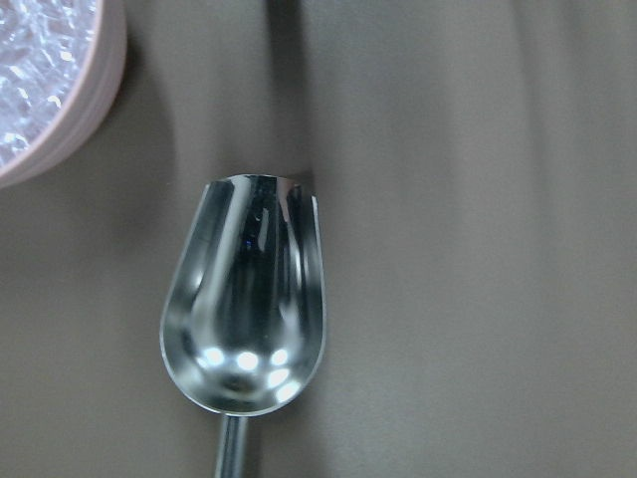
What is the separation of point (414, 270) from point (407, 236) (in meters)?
0.023

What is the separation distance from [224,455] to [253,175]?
0.549 ft

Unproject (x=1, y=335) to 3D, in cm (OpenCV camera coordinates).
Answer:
(-21.9, 6.7, 31.5)

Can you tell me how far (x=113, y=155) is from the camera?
0.310 metres

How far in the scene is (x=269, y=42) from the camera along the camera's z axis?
0.999ft

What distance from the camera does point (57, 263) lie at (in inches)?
12.31

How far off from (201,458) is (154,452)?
0.032 metres

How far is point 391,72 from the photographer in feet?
0.992

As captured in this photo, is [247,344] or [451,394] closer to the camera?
[247,344]

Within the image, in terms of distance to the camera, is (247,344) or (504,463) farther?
(504,463)

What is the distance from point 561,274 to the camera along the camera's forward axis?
11.89 inches

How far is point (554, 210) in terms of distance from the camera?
0.301 meters

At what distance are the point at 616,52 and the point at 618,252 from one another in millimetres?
130

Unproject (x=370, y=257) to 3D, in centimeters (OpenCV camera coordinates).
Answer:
(3.4, 1.3, 30.6)

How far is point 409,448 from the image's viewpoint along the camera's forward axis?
1.011 feet

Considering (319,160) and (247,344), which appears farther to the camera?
(319,160)

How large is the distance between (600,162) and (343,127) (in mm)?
169

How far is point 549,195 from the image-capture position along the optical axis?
30.1 cm

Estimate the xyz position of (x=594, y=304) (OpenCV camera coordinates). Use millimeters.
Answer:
(181, 44, 302)

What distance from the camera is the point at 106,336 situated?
313 millimetres
